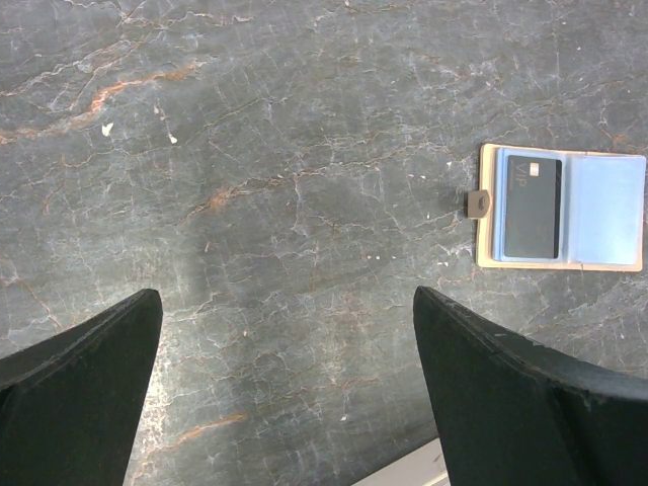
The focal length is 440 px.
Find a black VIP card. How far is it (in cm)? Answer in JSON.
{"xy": [533, 197], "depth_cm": 37.1}
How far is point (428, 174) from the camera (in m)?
0.364
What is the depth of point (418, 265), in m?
0.363
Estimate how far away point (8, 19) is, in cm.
31.0
